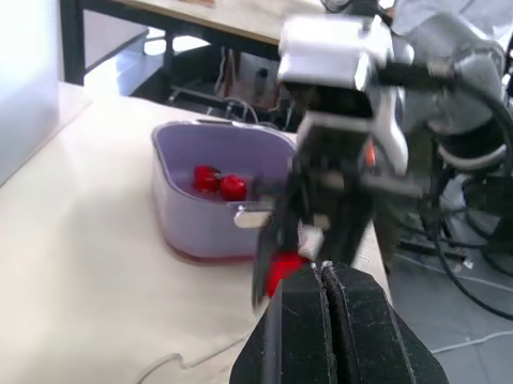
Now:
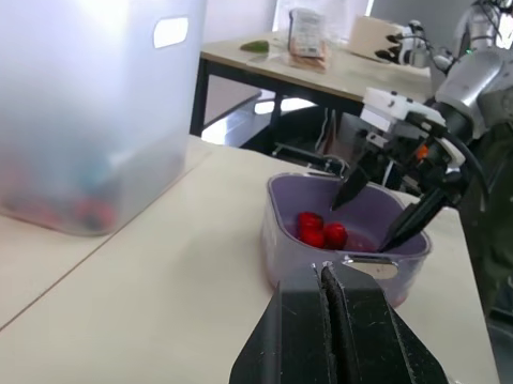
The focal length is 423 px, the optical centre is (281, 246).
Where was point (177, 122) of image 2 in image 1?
[38, 69]
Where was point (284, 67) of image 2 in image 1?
[169, 1]
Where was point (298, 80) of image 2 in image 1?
[186, 16]
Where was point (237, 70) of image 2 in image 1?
[115, 4]
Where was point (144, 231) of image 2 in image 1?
[17, 198]
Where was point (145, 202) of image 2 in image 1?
[14, 165]
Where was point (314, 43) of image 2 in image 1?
out of view
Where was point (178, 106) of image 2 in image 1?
[38, 49]
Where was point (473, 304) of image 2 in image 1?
[371, 240]
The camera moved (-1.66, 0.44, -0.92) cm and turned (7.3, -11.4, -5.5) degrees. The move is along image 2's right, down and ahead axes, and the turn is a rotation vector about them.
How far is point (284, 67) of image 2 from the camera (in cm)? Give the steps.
Same point in image 1: (169, 1)
Lens distortion: small
Without the rotation = (169, 1) rotated by (-7.3, 11.4, 5.5) degrees = (279, 69)
Parallax in x = 279 - 284 = -5 px, too small to triangulate
Depth ≈ 128.1 cm
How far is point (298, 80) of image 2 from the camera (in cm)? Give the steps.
Same point in image 1: (186, 16)
Lens distortion: small
Without the rotation = (186, 16) rotated by (-7.3, 11.4, 5.5) degrees = (293, 82)
Parallax in x = 293 - 298 = -5 px, too small to triangulate
Depth ≈ 120.4 cm
